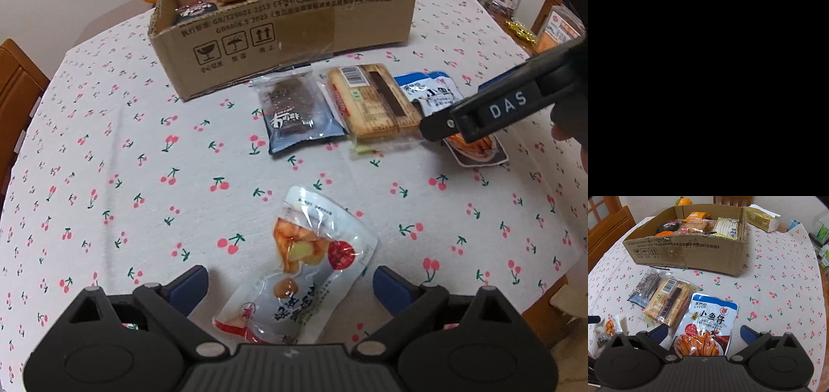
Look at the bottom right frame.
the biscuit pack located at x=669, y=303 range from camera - 0.161 meters
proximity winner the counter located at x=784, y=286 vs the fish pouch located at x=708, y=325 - The fish pouch
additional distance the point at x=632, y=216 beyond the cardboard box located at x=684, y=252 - 0.204 meters
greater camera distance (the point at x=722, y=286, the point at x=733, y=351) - The point at x=722, y=286
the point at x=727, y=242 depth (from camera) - 0.137 meters
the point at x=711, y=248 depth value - 0.154 meters
